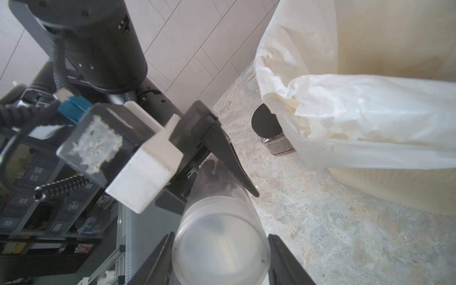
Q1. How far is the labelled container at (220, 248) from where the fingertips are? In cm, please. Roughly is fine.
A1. 1 cm

